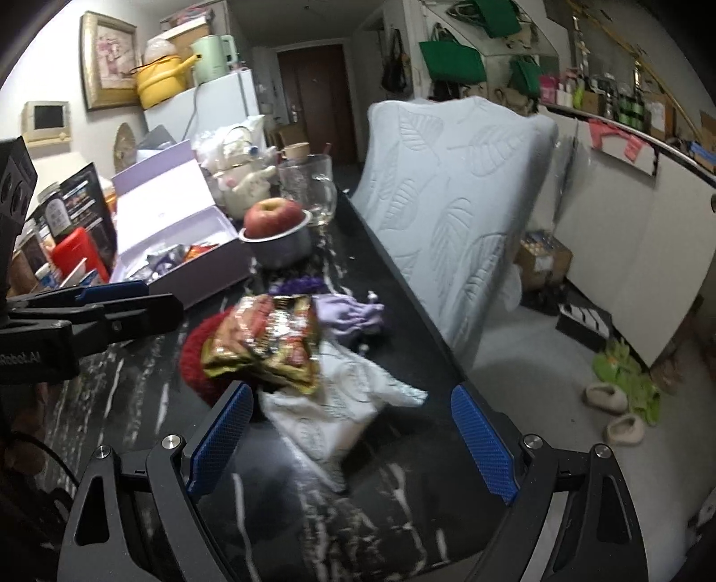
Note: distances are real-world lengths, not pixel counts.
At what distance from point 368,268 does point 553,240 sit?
58.89 inches

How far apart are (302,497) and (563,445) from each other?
1049 millimetres

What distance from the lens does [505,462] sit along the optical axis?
0.211 feet

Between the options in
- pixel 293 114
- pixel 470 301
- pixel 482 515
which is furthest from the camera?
pixel 293 114

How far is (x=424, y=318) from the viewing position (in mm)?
261

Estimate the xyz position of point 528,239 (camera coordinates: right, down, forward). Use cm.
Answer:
(97.5, -36.5, 127.4)

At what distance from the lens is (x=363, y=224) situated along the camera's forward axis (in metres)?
0.43

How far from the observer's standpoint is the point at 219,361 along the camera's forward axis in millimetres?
175

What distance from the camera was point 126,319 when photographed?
0.287ft

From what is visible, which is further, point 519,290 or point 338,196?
point 519,290

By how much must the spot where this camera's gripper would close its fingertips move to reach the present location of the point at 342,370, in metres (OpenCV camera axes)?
(-0.007, 0.001, 0.028)

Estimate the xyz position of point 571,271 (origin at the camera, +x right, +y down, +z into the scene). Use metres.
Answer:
(1.235, -0.194, 1.182)

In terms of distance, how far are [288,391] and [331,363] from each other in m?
0.03

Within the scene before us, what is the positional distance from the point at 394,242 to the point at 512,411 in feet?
2.68

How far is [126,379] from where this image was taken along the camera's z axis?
0.766ft

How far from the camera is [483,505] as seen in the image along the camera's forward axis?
0.13 metres

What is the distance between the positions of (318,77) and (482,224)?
3937mm

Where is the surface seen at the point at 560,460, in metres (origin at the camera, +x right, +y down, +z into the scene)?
(0.066, 0.049, 0.058)

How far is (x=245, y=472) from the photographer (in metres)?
0.16

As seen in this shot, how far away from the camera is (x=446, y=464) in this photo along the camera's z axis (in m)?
0.15

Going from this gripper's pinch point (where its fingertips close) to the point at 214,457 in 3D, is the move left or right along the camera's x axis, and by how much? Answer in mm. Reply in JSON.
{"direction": "left", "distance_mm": 48}

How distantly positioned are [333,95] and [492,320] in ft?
11.77

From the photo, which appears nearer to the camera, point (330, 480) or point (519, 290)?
point (330, 480)

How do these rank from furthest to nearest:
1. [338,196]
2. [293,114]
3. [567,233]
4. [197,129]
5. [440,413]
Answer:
1. [293,114]
2. [567,233]
3. [197,129]
4. [338,196]
5. [440,413]

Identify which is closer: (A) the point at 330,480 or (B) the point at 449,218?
(A) the point at 330,480

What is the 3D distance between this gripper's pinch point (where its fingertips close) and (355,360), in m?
0.04

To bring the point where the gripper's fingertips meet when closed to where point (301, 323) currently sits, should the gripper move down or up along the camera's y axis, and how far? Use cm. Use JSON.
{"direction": "up", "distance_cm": 2.5}
